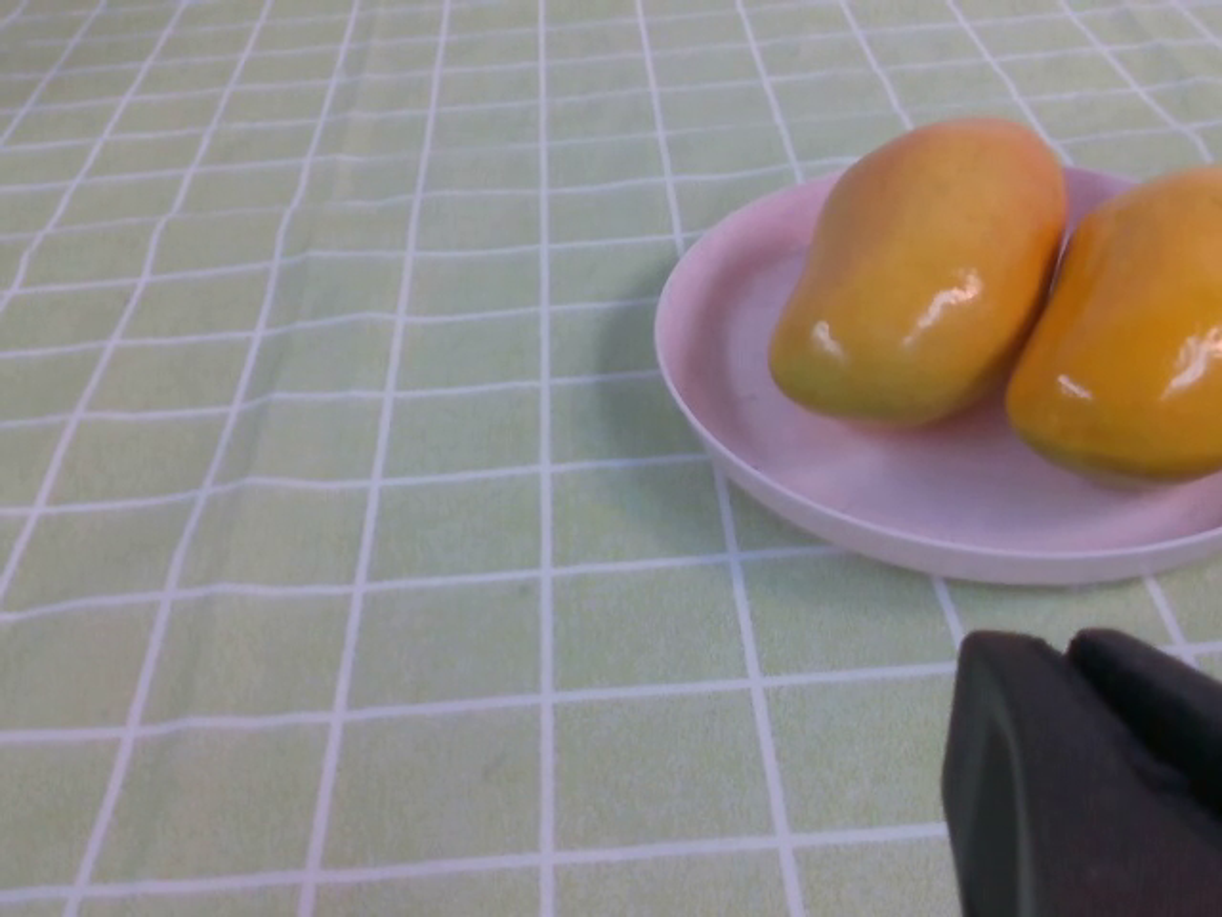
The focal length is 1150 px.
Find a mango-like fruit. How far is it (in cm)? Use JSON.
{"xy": [913, 304], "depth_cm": 28.4}
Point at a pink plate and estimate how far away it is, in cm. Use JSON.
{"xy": [951, 501], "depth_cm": 29.5}
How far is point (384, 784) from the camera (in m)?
0.247
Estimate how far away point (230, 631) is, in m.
0.283
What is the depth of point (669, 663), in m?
0.264
